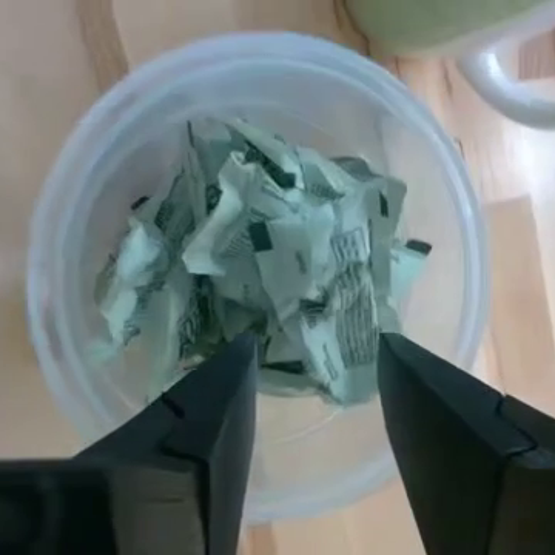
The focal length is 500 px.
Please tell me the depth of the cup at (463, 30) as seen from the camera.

roughly 0.162 metres

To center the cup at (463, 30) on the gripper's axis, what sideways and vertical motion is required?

0.049 metres to the right, then 0.073 metres up

